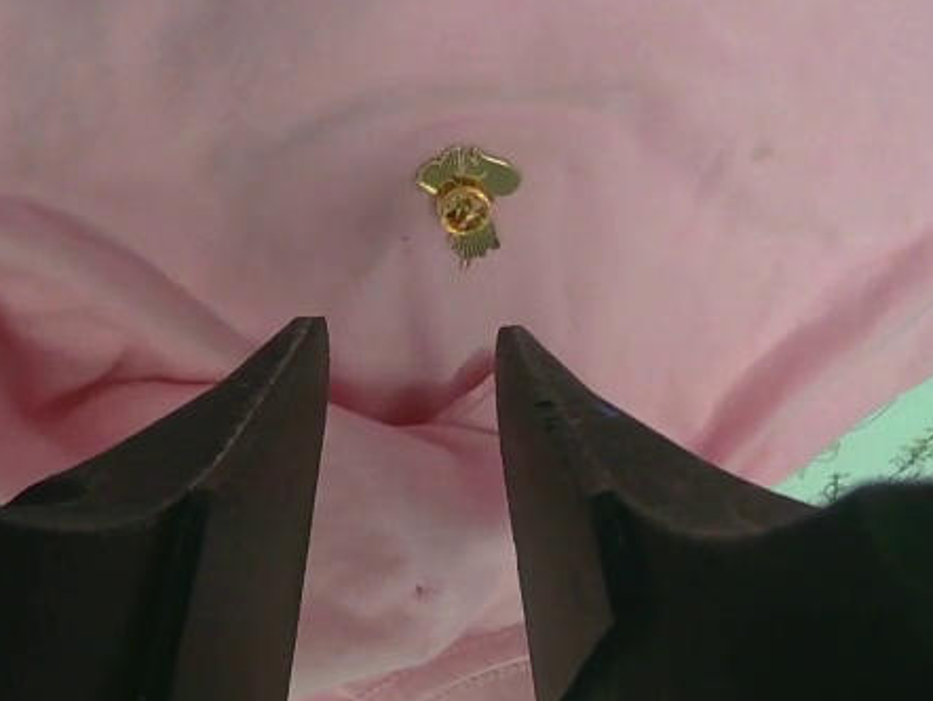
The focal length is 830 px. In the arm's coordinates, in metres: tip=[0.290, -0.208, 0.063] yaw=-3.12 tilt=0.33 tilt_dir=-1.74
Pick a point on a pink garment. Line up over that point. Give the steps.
Pink garment: at (134, 5)
Spot straight below the gripper: (399, 221)
Offset right in the image ≈ -0.049 m
Offset up in the image ≈ 0.050 m
Image right, in the arm's axes = (cos(yaw), sin(yaw)) = (cos(-3.12), sin(-3.12)) = (-1.000, -0.022)
Image up, in the arm's axes = (-sin(yaw), cos(yaw)) = (0.022, -1.000)
Move = offset right * image right + offset up * image up = -0.049 * (-1.000, -0.022) + 0.050 * (0.022, -1.000) = (0.050, -0.049) m
New position = tip + move = (0.290, -0.208) + (0.050, -0.049) = (0.340, -0.257) m
Length of the move = sqrt(0.050^2 + (-0.049)^2) = 0.070 m
Lined up before the move (within 0.02 m)? 0.070 >= 0.02, so no
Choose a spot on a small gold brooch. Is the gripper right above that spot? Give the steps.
Small gold brooch: at (463, 180)
Spot straight below the gripper: (399, 221)
Offset right in the image ≈ 0.014 m
Offset up in the image ≈ 0.010 m
Image right, in the arm's axes = (cos(yaw), sin(yaw)) = (cos(-3.12), sin(-3.12)) = (-1.000, -0.022)
Image up, in the arm's axes = (-sin(yaw), cos(yaw)) = (0.022, -1.000)
Move = offset right * image right + offset up * image up = 0.014 * (-1.000, -0.022) + 0.010 * (0.022, -1.000) = (-0.014, -0.010) m
New position = tip + move = (0.290, -0.208) + (-0.014, -0.010) = (0.276, -0.218) m
Length of the move = sqrt((-0.014)^2 + (-0.010)^2) = 0.017 m
Lined up (within 0.02 m)? 0.017 < 0.02, so yes
